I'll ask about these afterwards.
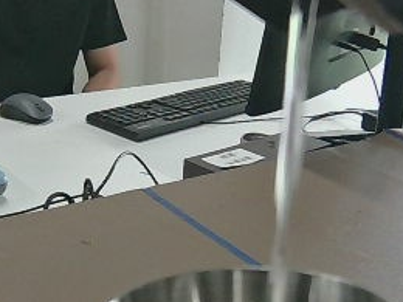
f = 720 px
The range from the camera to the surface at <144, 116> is 4.3 ft.
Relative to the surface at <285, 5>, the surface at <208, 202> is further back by 1.8 ft.
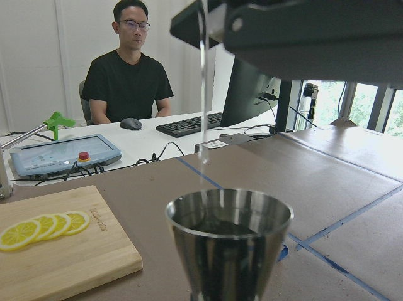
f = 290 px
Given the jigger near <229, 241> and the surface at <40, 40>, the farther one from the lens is the surface at <40, 40>.
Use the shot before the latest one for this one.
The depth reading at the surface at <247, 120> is 4.6 ft.
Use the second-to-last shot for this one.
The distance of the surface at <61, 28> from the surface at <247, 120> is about 2.0 ft.
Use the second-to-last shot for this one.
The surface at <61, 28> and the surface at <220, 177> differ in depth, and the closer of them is the surface at <220, 177>.
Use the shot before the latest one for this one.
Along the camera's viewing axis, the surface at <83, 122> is 4.3 ft out.
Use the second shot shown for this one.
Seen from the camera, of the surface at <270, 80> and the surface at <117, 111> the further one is the surface at <117, 111>.
